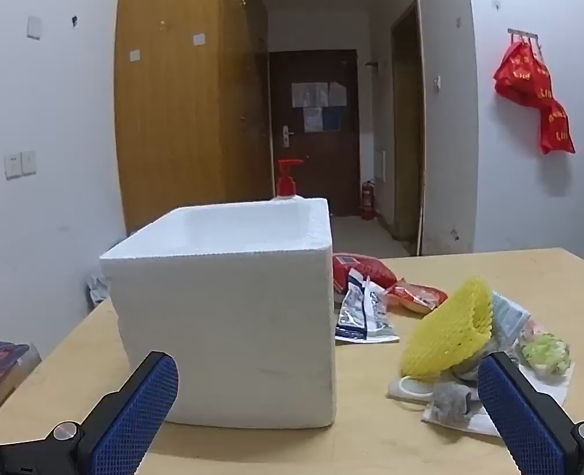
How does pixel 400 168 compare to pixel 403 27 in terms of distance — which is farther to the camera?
pixel 400 168

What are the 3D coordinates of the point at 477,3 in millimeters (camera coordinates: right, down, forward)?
(904, -1212, 1342)

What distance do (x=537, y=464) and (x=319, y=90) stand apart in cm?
431.8

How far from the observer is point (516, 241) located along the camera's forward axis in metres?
1.662

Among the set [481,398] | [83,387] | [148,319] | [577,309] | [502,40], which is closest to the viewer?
[481,398]

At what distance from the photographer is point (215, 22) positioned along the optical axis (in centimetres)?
153.0

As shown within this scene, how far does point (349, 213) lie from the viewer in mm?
4340

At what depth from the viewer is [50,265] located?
115.1 cm

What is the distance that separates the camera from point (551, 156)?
1524 millimetres

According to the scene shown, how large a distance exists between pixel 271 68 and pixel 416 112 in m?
1.957

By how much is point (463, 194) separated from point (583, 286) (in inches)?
56.83

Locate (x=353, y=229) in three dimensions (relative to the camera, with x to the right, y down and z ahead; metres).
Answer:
(0.664, -0.091, 3.797)

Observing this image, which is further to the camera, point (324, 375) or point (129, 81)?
point (129, 81)

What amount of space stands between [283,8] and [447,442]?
14.610 feet

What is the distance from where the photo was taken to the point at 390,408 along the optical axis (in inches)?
11.18

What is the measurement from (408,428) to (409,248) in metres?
2.917

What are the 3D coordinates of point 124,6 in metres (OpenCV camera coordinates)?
(-0.945, -1.256, 1.494)

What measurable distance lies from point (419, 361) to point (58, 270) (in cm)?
139.6

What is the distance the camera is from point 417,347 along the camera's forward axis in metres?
0.310

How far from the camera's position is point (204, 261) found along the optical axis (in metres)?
0.232

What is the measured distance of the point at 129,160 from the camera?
1.728 m

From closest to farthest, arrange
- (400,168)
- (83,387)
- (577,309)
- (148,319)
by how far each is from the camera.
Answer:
(148,319) → (83,387) → (577,309) → (400,168)
